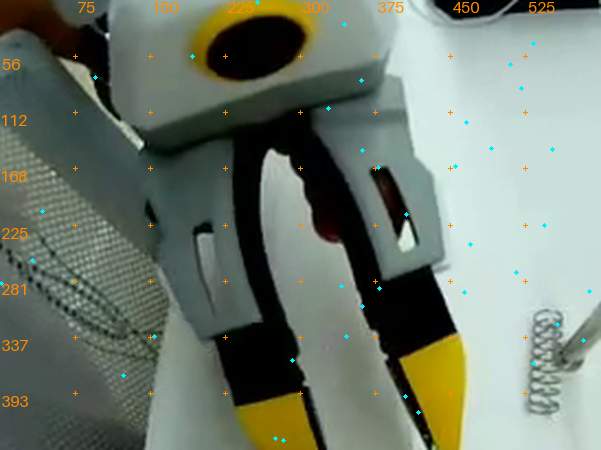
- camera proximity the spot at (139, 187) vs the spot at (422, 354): the spot at (422, 354)
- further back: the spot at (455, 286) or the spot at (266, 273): the spot at (455, 286)
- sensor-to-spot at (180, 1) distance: 3 inches
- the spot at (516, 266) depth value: 9 inches
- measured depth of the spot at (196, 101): 5 inches
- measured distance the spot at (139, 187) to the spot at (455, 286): 7 inches
